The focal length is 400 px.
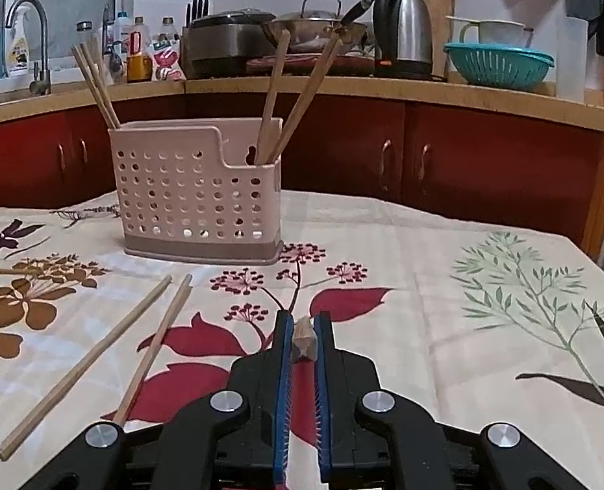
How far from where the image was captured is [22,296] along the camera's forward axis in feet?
1.115

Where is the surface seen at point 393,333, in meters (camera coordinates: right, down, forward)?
(0.073, 0.071, 0.310)

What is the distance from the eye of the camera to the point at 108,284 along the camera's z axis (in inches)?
14.76

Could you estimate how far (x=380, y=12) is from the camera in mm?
803

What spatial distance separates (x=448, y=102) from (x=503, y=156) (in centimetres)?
13.7

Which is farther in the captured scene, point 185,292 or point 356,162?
point 356,162

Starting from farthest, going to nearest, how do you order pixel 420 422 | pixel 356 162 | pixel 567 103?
1. pixel 356 162
2. pixel 567 103
3. pixel 420 422

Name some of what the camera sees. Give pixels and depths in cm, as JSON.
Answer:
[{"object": "pink holder", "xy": [199, 196], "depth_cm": 39.7}, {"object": "table", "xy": [498, 358], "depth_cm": 27.4}]

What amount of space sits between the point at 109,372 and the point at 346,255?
0.277m

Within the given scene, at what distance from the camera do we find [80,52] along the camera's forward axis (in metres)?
0.336

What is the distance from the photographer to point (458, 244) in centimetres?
46.7

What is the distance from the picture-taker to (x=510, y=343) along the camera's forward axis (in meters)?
0.290

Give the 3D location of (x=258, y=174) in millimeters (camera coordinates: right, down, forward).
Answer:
(-42, -68, 382)

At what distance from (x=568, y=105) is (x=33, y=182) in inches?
44.91

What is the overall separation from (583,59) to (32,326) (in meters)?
1.133

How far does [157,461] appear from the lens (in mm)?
58

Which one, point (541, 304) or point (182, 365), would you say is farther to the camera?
point (541, 304)

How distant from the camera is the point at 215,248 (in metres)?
0.418
